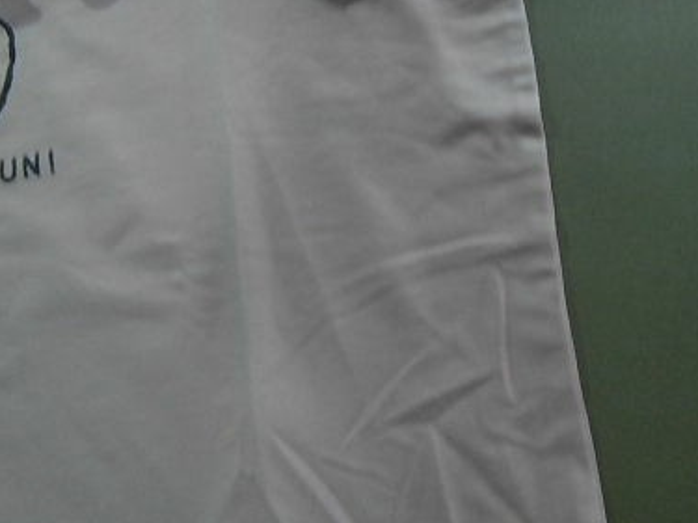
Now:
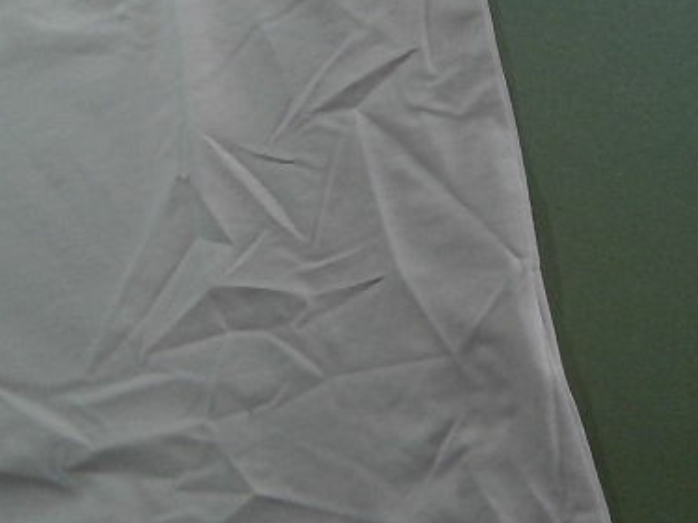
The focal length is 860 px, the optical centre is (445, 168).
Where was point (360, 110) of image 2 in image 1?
[436, 428]
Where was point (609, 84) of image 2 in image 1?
[687, 438]
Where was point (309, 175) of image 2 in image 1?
[381, 491]
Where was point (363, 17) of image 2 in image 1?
[440, 329]
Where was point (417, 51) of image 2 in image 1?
[497, 375]
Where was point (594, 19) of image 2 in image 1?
[674, 368]
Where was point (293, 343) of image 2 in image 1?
out of view
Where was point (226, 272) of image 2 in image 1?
out of view
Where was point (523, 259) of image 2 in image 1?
out of view
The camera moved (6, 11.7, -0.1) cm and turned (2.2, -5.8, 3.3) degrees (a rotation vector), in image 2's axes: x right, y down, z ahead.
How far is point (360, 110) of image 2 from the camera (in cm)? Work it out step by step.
Same point in image 1: (436, 428)
Lens distortion: small
With the camera's turn undone = (436, 428) rotated by (-2.2, 5.8, -3.3) degrees = (540, 463)
Disparity in y = 463 − 110 = 353 px
Pixels from centre = 463 − 168 = 295 px
Depth = (focal length × move down − pixels from centre × move ahead) ÷ disparity = (860 × 11.7 − 295 × (-0.1)) ÷ 353 = (10062 − (-29.5)) ÷ 353 = 10091.5 ÷ 353 = 28.6 cm
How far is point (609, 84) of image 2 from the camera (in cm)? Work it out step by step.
Same point in image 1: (687, 438)
Lens distortion: small
With the camera's turn undone = (687, 438) rotated by (-2.2, 5.8, -3.3) degrees = (805, 467)
Disparity in y = 467 − 84 = 383 px
Pixels from centre = 467 − 168 = 299 px
Depth = (focal length × move down − pixels from centre × move ahead) ÷ disparity = (860 × 11.7 − 299 × (-0.1)) ÷ 383 = (10062 − (-29.9)) ÷ 383 = 10091.9 ÷ 383 = 26.3 cm
